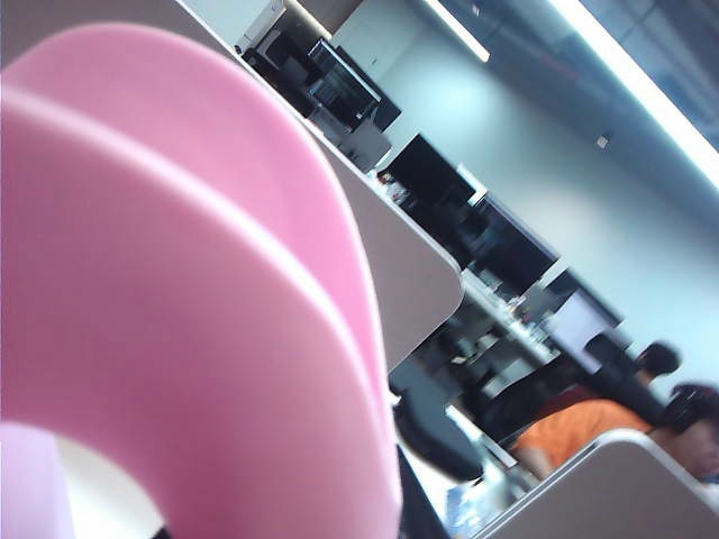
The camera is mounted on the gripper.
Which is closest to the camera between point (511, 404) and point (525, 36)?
point (511, 404)
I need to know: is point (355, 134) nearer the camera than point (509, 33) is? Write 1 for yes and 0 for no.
1
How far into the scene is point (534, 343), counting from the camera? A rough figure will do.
about 11 ft
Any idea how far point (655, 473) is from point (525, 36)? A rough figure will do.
about 15 ft
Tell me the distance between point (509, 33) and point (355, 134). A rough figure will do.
about 7 ft
